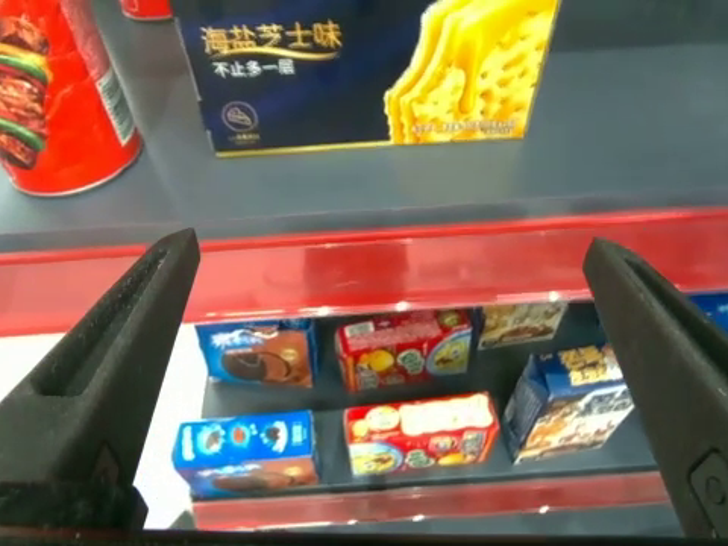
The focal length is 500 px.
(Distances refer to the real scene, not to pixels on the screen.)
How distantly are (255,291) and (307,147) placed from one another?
7.5 cm

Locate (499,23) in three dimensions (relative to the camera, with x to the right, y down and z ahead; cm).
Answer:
(5.6, -10.3, 20.6)

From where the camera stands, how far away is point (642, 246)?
223mm

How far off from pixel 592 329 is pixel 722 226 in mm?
440

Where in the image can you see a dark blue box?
[369,67]

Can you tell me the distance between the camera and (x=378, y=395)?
577 mm

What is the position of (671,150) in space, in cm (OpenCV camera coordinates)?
(14.7, -5.9, 24.2)

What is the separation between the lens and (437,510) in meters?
0.521

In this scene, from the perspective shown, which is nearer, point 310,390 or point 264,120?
point 264,120

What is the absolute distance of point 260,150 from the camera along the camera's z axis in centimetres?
23.8

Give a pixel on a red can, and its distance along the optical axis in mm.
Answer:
[25, 84], 186 mm

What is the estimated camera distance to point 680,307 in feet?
0.319

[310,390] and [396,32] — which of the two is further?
[310,390]

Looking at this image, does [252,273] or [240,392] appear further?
[240,392]

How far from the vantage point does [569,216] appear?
0.219 meters

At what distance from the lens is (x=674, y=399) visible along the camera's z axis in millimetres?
90

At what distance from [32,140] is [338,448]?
42.6 cm

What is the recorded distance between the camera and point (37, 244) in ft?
0.683

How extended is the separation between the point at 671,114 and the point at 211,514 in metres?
0.521
